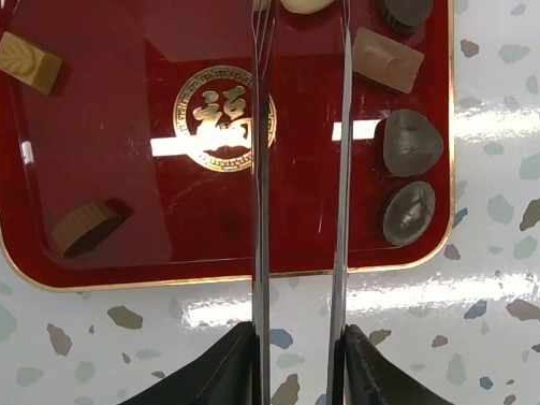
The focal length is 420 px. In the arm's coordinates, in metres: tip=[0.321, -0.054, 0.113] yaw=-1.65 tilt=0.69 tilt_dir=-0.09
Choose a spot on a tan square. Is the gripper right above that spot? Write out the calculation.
Tan square: at (19, 59)
Going straight down, the gripper lands at: (302, 276)
Gap right in the picture ≈ -0.138 m
Gap up in the picture ≈ 0.111 m
Picture right, in the arm's axes = (cos(yaw), sin(yaw)) = (cos(-1.65), sin(-1.65)) = (-0.079, -0.997)
Picture up, in the arm's axes = (-sin(yaw), cos(yaw)) = (0.997, -0.079)
Move = gap right × picture right + gap up × picture up = -0.138 × (-0.079, -0.997) + 0.111 × (0.997, -0.079) = (0.122, 0.129) m
New position = tip + move = (0.321, -0.054) + (0.122, 0.129) = (0.443, 0.075) m
Length of the move = √(0.122² + 0.129²) = 0.178 m
Lined up (within 0.02 m)? 0.178 ≥ 0.02, so no
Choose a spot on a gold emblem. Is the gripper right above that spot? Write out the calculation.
Gold emblem: at (210, 118)
Going straight down, the gripper lands at: (302, 276)
Gap right in the picture ≈ -0.049 m
Gap up in the picture ≈ 0.087 m
Picture right, in the arm's axes = (cos(yaw), sin(yaw)) = (cos(-1.65), sin(-1.65)) = (-0.079, -0.997)
Picture up, in the arm's axes = (-sin(yaw), cos(yaw)) = (0.997, -0.079)
Move = gap right × picture right + gap up × picture up = -0.049 × (-0.079, -0.997) + 0.087 × (0.997, -0.079) = (0.091, 0.042) m
New position = tip + move = (0.321, -0.054) + (0.091, 0.042) = (0.412, -0.012) m
Length of the move = √(0.091² + 0.042²) = 0.100 m
Lined up (within 0.02 m)? 0.100 ≥ 0.02, so no
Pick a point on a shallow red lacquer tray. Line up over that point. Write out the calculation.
Shallow red lacquer tray: at (148, 63)
Going straight down, the gripper lands at: (302, 276)
Gap right in the picture ≈ -0.081 m
Gap up in the picture ≈ 0.116 m
Picture right, in the arm's axes = (cos(yaw), sin(yaw)) = (cos(-1.65), sin(-1.65)) = (-0.079, -0.997)
Picture up, in the arm's axes = (-sin(yaw), cos(yaw)) = (0.997, -0.079)
Move = gap right × picture right + gap up × picture up = -0.081 × (-0.079, -0.997) + 0.116 × (0.997, -0.079) = (0.122, 0.072) m
New position = tip + move = (0.321, -0.054) + (0.122, 0.072) = (0.443, 0.018) m
Length of the move = √(0.122² + 0.072²) = 0.142 m
Lined up before the move (within 0.02 m)? 0.142 ≥ 0.02, so no
